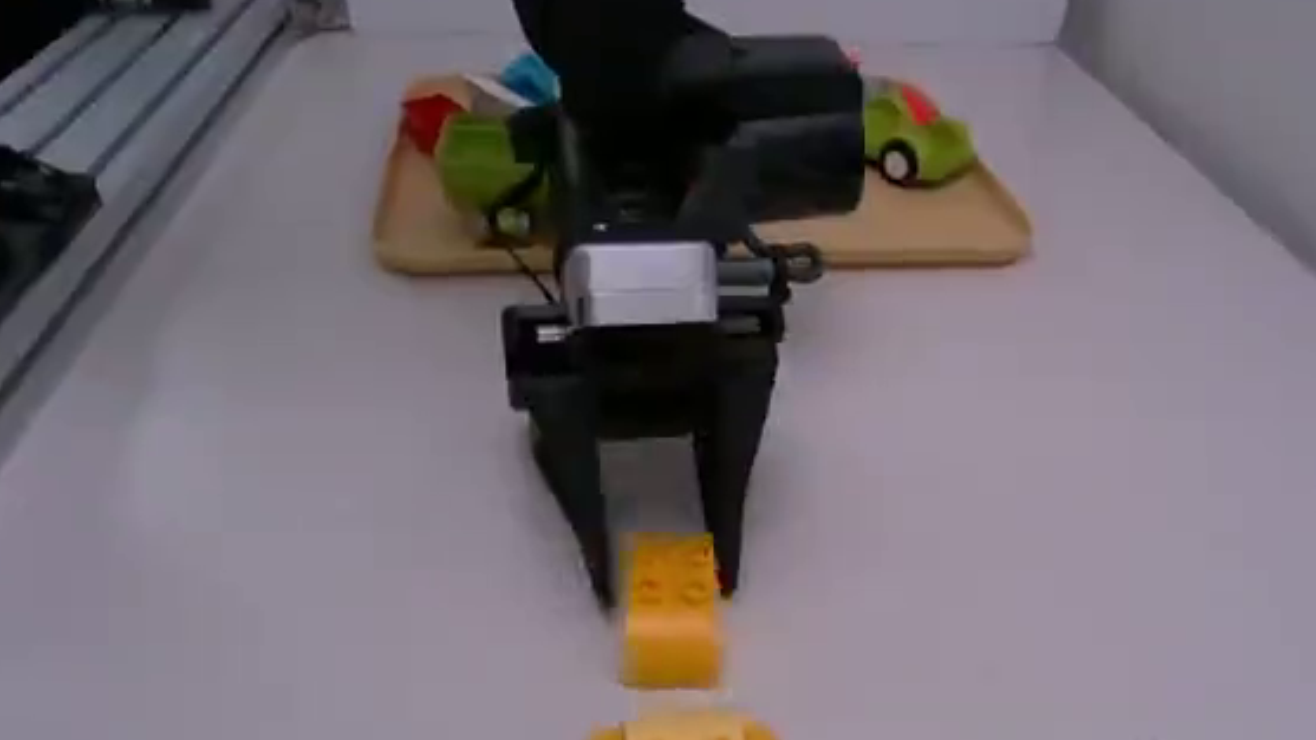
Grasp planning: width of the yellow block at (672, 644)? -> The yellow block at (672, 644): about 2.9 centimetres.
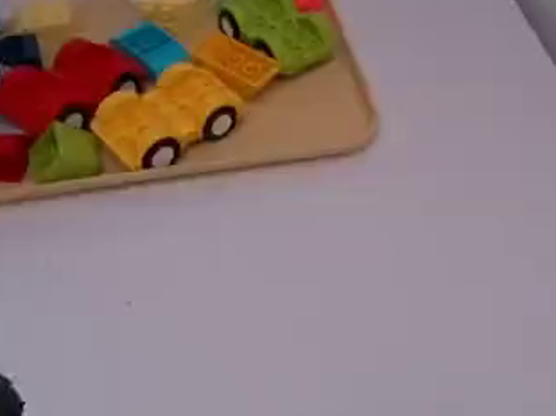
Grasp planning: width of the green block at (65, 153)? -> The green block at (65, 153): about 4.6 centimetres.
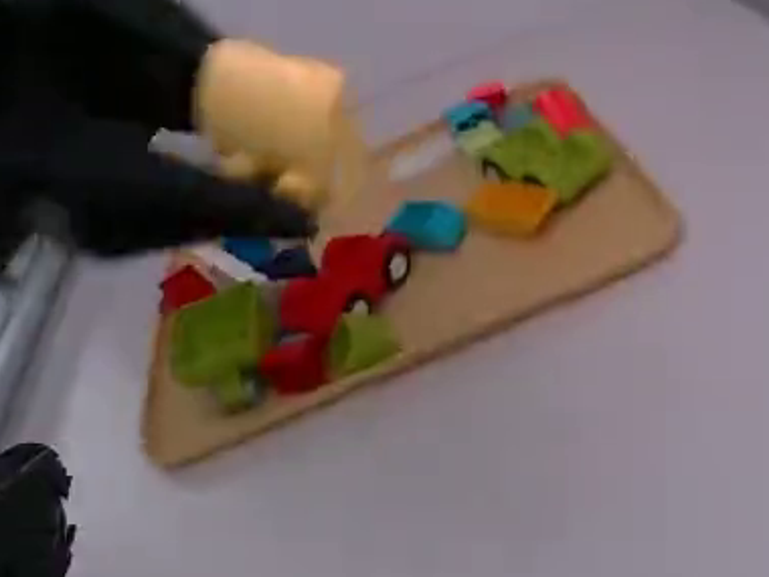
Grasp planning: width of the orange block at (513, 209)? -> The orange block at (513, 209): about 3.7 centimetres.
